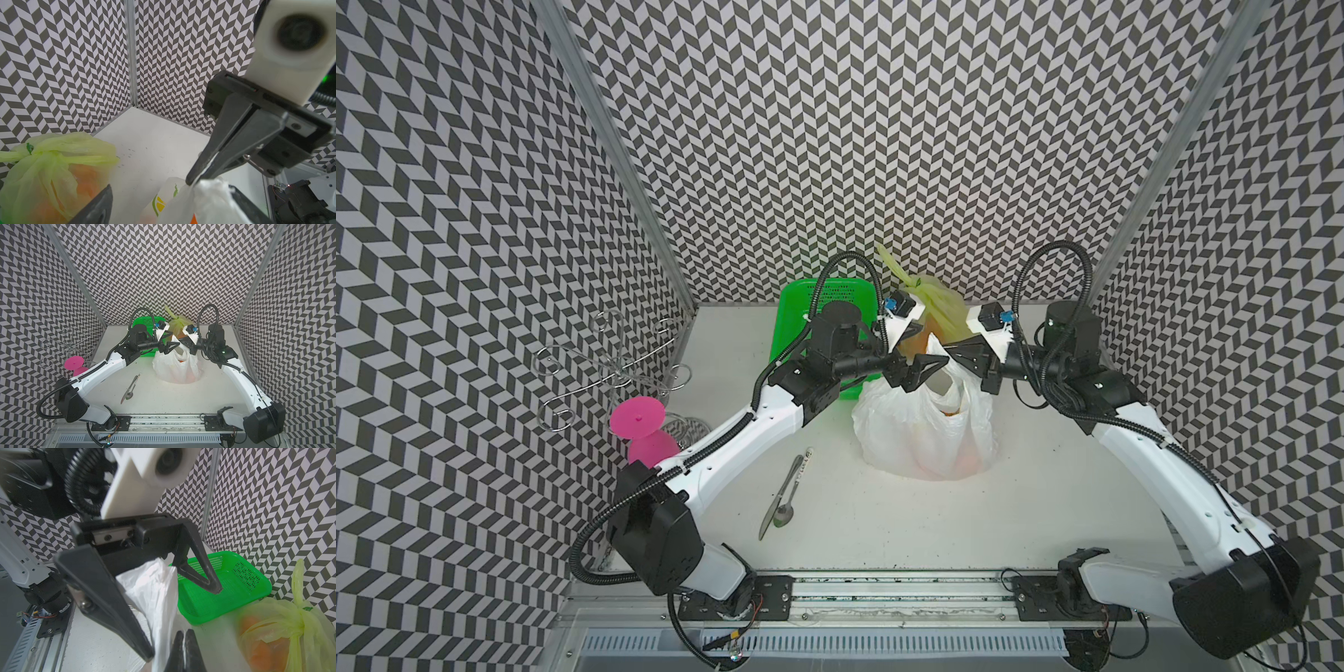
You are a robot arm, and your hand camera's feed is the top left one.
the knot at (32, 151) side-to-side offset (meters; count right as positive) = -0.271
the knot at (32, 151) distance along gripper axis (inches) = 5.7
